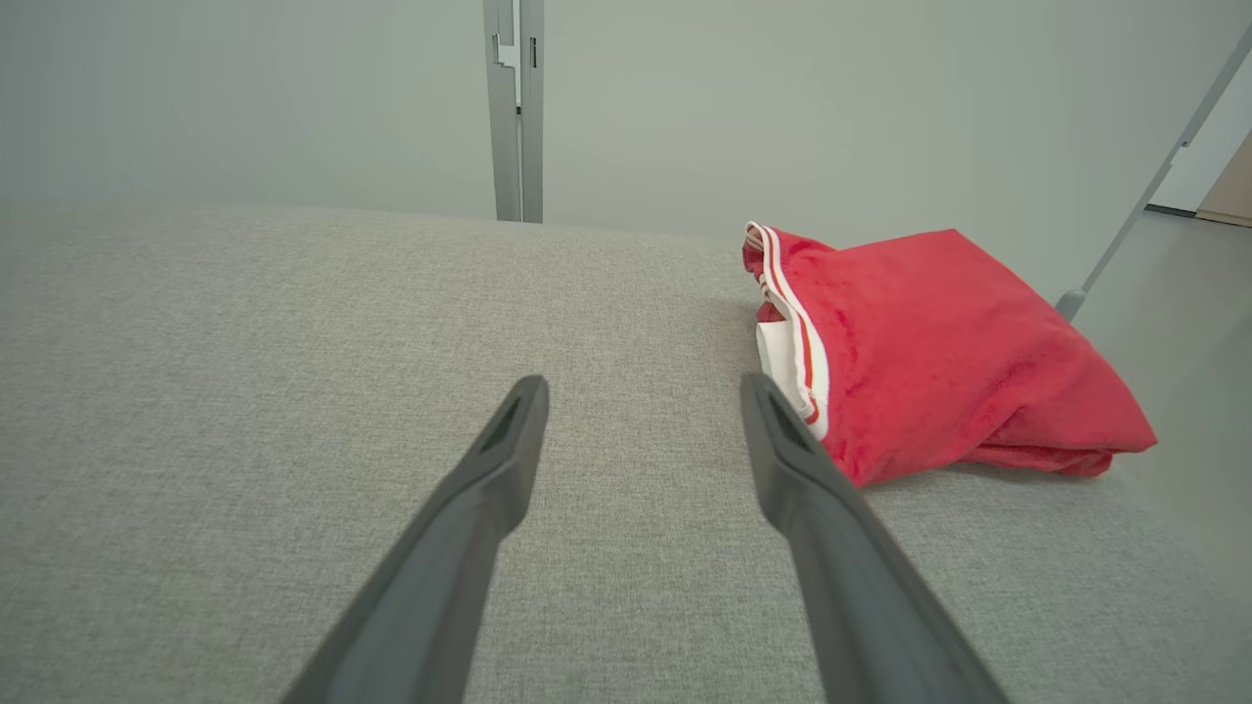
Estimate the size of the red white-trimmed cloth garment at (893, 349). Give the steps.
Actual size ≈ 17.6 cm
Opposite edges: (761, 356), (1086, 341)
Apparent size = √((1086 - 761)² + (356 - 341)²) = 325 px
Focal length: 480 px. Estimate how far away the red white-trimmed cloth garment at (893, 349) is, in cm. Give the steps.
Depth = focal length · actual size / apparent size = 480 · 17.6 / 325 = 26.0 cm
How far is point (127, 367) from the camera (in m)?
0.23
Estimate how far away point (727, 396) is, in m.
0.27
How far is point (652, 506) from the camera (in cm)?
21.0
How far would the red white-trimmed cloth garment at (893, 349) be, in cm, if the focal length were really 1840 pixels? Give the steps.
Depth = focal length · actual size / apparent size = 1840 · 17.6 / 325 = 99.6 cm
